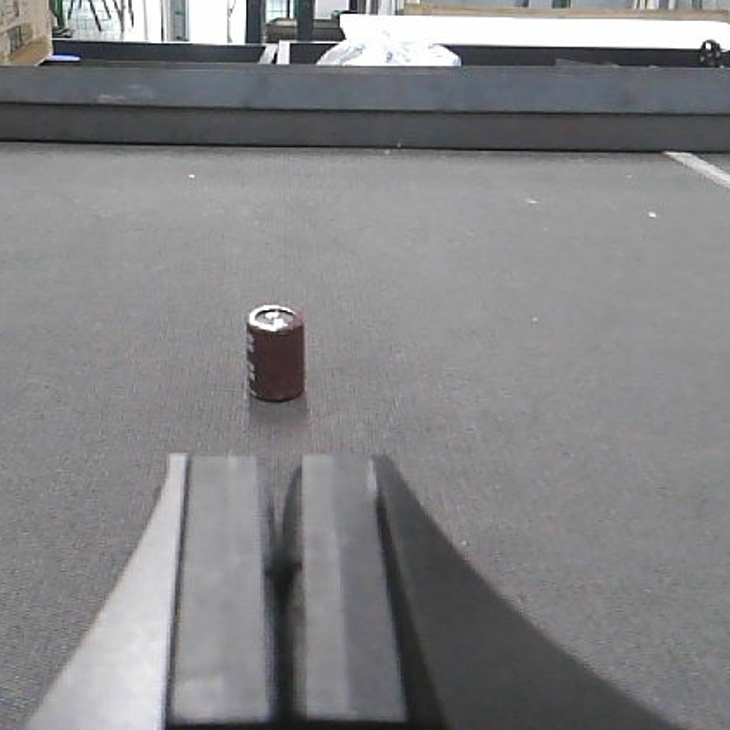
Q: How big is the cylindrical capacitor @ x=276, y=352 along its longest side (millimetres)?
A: Along its longest axis, the cylindrical capacitor @ x=276, y=352 measures 48 millimetres.
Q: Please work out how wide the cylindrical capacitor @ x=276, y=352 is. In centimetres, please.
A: The real width of the cylindrical capacitor @ x=276, y=352 is roughly 2.9 centimetres.
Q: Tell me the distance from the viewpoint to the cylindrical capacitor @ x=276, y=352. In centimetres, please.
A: Looking through the camera, the cylindrical capacitor @ x=276, y=352 is about 41.9 centimetres away.
